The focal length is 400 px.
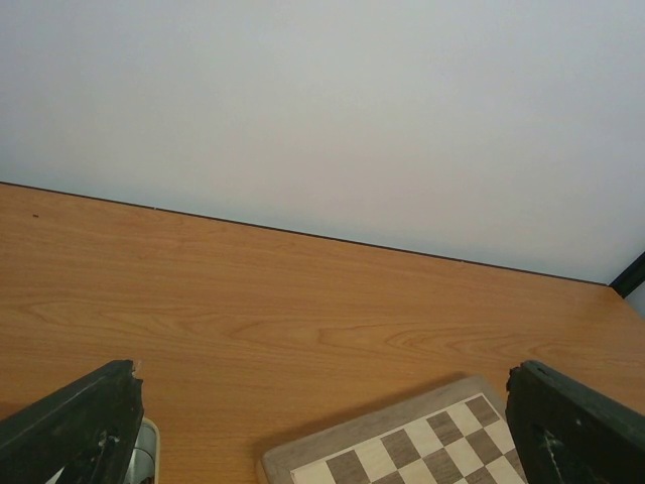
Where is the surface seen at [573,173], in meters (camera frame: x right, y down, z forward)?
(0.425, -0.116, 0.652)

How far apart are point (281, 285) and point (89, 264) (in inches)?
8.95

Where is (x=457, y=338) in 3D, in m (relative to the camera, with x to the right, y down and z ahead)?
(0.191, 0.132, 0.545)

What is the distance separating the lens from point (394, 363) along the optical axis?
47.6 centimetres

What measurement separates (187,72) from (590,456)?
51.7 cm

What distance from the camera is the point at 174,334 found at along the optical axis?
41.2cm

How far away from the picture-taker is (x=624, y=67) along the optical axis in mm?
544

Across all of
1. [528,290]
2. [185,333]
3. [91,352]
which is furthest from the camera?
[528,290]

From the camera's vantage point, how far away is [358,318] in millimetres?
517

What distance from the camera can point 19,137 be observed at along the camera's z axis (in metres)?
0.497

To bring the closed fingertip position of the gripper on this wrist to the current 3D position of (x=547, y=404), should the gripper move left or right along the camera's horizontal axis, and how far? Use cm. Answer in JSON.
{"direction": "right", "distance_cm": 4.4}

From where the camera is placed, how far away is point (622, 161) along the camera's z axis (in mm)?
648

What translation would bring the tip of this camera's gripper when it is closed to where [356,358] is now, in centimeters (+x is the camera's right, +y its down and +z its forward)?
(4.2, 10.0, 36.7)

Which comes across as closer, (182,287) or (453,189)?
(182,287)

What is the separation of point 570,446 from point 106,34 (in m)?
0.538

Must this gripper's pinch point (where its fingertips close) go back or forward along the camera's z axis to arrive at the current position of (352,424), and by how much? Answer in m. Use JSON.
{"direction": "forward", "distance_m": 0.275}

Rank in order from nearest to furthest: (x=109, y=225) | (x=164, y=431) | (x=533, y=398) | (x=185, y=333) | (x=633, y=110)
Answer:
(x=533, y=398)
(x=164, y=431)
(x=185, y=333)
(x=109, y=225)
(x=633, y=110)

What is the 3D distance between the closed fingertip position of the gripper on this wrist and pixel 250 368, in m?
0.336

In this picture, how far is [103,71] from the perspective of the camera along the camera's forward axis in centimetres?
46.0

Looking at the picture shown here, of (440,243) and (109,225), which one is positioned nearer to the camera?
(109,225)

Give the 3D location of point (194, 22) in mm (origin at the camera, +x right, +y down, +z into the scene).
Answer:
(-142, -249, 442)

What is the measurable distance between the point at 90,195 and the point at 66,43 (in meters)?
0.201

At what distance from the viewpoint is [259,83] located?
49.3cm

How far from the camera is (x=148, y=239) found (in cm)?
50.8

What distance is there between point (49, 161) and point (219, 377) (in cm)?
37.9

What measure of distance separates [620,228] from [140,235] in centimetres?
84.8

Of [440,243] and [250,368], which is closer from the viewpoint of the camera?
[250,368]
